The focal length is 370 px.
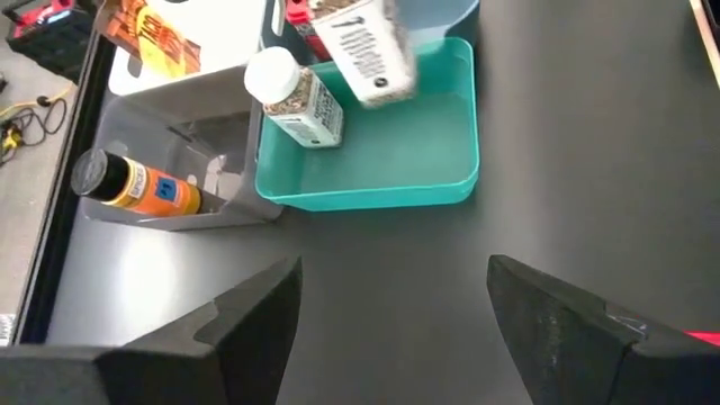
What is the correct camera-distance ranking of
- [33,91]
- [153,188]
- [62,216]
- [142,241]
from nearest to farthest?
[153,188], [142,241], [62,216], [33,91]

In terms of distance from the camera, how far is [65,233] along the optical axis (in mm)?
482

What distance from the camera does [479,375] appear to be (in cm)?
27.9

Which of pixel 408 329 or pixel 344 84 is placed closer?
pixel 408 329

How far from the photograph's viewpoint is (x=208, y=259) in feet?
1.289

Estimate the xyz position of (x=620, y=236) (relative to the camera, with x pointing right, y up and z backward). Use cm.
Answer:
(19.4, -2.3, -27.2)

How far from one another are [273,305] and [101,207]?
36.8cm

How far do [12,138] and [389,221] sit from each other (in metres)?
2.839

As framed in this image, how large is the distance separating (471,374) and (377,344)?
7.9 centimetres

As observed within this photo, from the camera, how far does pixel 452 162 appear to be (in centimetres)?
33.0

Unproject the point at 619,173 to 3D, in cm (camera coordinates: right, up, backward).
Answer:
(20.2, 2.5, -28.4)

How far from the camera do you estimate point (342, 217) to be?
353 mm

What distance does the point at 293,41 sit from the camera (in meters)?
0.385

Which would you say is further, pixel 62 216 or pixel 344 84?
pixel 62 216

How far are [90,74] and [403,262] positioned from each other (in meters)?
0.561

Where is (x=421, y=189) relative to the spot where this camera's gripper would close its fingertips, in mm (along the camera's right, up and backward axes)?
(33, 31, -160)

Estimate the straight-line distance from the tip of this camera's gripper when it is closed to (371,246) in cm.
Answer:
22.7

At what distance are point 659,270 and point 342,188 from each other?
26.2 centimetres

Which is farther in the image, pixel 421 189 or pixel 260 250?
pixel 260 250

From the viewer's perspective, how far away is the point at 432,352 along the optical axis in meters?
0.294

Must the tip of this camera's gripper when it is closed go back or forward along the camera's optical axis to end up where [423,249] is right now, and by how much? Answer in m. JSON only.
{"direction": "forward", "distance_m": 0.209}

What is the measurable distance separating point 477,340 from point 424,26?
0.311 m

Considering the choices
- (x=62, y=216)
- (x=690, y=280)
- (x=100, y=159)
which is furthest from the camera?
(x=62, y=216)

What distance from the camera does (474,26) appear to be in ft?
0.990

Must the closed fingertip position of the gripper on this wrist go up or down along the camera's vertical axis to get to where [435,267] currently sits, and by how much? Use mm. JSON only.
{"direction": "down", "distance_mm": 33}

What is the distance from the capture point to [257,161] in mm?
316

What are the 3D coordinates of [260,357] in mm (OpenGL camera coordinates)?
(-21, -31, -75)
